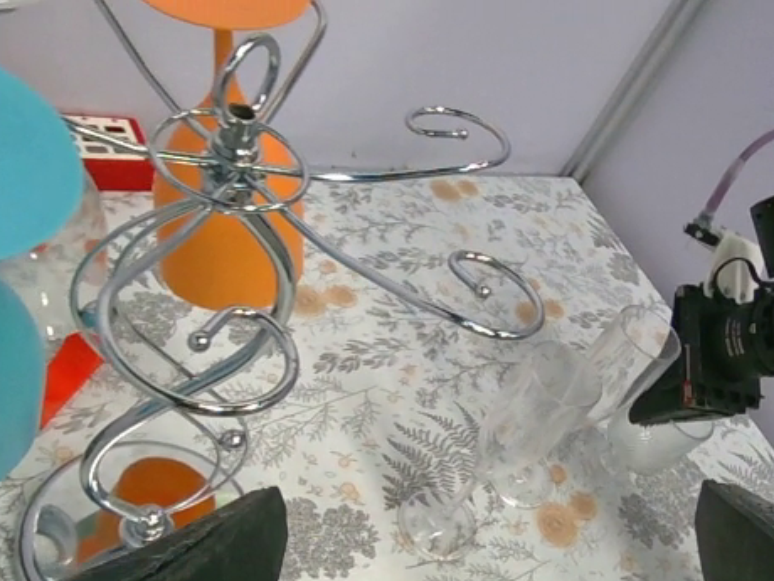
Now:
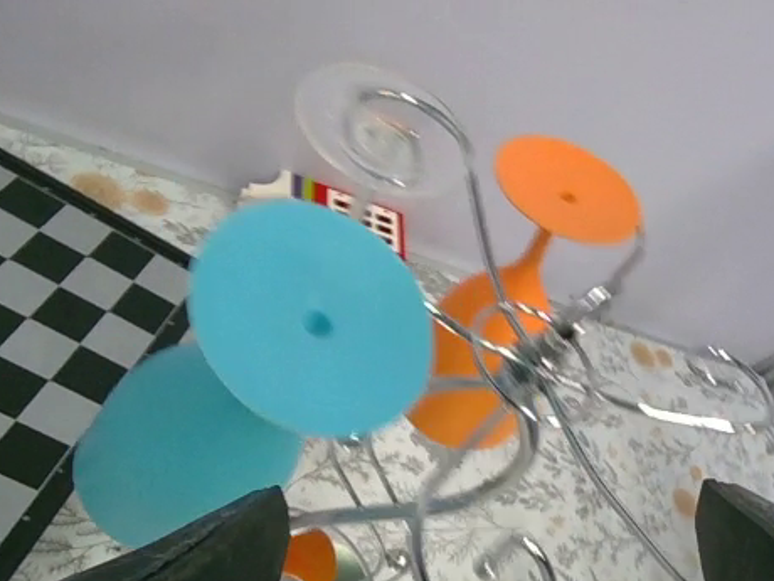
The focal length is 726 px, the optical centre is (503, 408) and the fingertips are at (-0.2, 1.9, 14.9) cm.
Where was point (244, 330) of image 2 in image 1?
out of view
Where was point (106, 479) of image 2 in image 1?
out of view
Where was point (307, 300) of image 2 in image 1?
out of view
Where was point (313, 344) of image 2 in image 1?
out of view
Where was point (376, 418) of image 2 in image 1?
[36, 233]
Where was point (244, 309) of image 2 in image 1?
out of view
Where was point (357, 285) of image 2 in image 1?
out of view
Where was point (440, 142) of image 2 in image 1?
out of view
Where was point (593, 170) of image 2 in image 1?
out of view
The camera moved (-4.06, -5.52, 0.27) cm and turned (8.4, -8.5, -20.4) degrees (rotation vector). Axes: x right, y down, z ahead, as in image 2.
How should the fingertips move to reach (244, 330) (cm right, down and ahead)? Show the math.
In image 1: out of view, so can't triangulate
Estimated depth ≈ 19.7 cm
Right of the camera = (x - centre x) × depth / focal length = (244 - 503) × 19.7 / 726 = -7.0 cm
Down from the camera = (y - centre y) × depth / focal length = (330 - 408) × 19.7 / 726 = -2.1 cm
Offset = (right, down, depth) - fingertips = (-7.0, -2.1, 19.7) - (-0.2, 1.9, 14.9) = (-6.8, -4.0, 4.8) cm
Between the fingers? no
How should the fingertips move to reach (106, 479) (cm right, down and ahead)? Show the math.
In image 1: out of view, so can't triangulate
Estimated depth ≈ 28.8 cm
Right of the camera ≈ -15.9 cm
Down from the camera ≈ 2.8 cm
Offset = (right, down, depth) - fingertips = (-15.9, 2.8, 28.8) - (-0.2, 1.9, 14.9) = (-15.7, 0.9, 13.9) cm
Between the fingers? no
